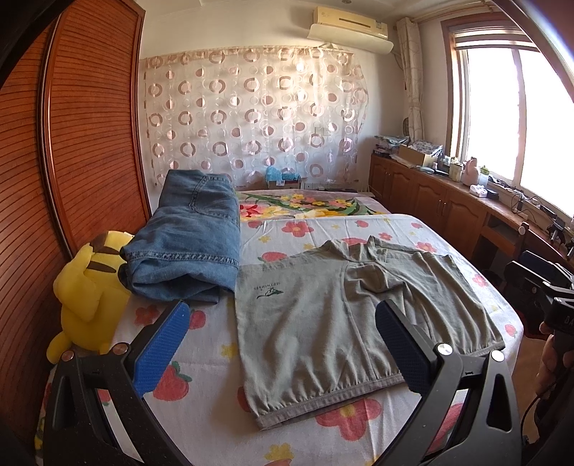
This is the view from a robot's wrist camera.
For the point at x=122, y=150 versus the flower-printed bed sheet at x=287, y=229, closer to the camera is the flower-printed bed sheet at x=287, y=229.
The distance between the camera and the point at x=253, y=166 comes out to 1.98 meters.
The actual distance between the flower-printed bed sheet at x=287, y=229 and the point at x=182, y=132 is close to 1.82 meters.
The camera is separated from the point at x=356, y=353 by 0.21 meters.
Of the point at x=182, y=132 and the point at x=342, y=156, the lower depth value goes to the point at x=182, y=132.
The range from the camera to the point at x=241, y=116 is 1.73 meters.
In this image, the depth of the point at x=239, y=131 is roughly 1.80 meters.
